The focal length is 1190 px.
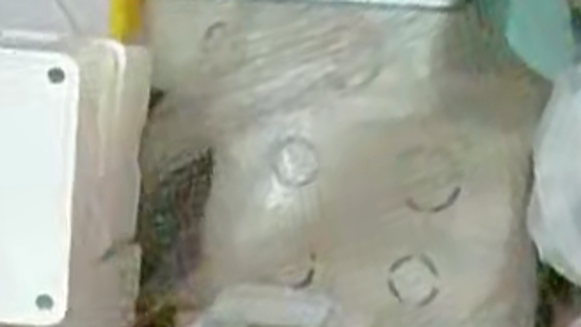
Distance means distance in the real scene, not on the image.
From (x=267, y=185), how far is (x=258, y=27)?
0.265ft

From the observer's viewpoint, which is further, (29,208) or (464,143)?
(464,143)

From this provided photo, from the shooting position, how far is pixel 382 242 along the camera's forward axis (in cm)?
57.3

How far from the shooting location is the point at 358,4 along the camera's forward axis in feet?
1.949

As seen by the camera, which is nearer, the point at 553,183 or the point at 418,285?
the point at 553,183

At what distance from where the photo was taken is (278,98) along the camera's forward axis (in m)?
0.586

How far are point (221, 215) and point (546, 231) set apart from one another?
19.1cm

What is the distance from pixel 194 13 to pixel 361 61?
0.311 feet

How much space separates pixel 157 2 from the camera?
609 millimetres

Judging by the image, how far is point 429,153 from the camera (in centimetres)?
57.3

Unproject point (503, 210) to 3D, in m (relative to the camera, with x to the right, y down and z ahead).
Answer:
(0.101, 0.022, 0.566)

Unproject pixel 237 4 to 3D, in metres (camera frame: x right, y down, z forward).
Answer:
(-0.028, -0.084, 0.622)

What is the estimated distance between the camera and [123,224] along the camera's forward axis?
574mm

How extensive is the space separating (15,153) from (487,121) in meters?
0.223

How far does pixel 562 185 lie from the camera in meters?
0.459

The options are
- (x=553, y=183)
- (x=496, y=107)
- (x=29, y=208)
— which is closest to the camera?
(x=553, y=183)

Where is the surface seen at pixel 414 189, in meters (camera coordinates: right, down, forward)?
(0.059, 0.012, 0.565)

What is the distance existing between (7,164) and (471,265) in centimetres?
22.7

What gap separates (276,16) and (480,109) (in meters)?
0.113

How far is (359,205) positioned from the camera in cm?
57.3

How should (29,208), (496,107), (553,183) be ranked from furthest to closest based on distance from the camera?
(496,107), (29,208), (553,183)

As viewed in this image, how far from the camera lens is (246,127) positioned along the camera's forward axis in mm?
587
